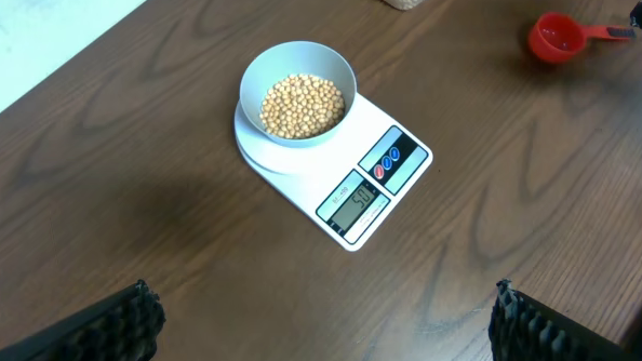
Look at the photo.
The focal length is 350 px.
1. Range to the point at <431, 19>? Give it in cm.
49.7 cm
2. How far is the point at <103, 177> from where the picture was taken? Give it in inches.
17.0 in
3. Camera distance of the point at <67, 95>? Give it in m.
0.474 m
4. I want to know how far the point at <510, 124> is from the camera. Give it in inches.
17.2 in
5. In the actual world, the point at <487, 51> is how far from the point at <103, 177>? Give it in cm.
52.6 cm
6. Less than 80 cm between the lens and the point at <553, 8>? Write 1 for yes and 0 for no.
1
